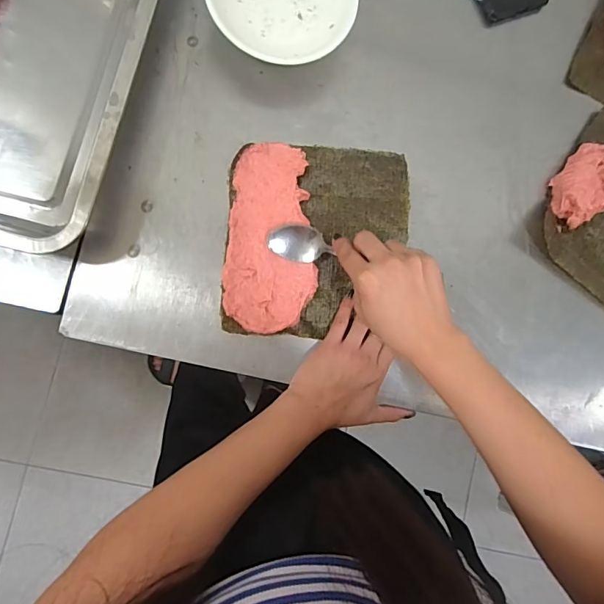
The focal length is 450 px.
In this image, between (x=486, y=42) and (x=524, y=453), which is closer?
(x=524, y=453)

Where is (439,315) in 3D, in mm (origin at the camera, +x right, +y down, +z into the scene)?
(112, 10, 360)

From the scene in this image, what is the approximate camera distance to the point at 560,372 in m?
0.487

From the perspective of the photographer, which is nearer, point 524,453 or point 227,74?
point 524,453

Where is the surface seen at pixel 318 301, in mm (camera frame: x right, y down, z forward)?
(18, -2, 455)

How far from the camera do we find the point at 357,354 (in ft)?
1.424

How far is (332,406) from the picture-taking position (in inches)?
16.74

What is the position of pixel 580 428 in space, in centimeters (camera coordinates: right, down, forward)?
(30.4, 13.7, 48.4)

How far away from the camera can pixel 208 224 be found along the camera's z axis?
0.443 m

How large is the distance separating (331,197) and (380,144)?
79 mm

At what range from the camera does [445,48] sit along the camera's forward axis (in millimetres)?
484

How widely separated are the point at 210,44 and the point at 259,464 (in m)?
0.407

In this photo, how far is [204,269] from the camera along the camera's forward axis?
1.447 feet

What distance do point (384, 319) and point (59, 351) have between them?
3.408ft

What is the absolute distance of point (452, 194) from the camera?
480 millimetres

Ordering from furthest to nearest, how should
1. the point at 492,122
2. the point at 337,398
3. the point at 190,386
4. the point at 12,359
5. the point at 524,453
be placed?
1. the point at 12,359
2. the point at 190,386
3. the point at 492,122
4. the point at 337,398
5. the point at 524,453

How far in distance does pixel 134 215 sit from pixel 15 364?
91.4cm

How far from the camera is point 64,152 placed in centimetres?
42.4

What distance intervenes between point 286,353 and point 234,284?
3.42 inches

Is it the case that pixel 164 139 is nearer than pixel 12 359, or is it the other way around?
pixel 164 139

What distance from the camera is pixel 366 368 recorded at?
1.421 feet

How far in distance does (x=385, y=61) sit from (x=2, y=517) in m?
1.320

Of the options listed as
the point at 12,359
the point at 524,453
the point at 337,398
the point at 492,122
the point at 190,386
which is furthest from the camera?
the point at 12,359
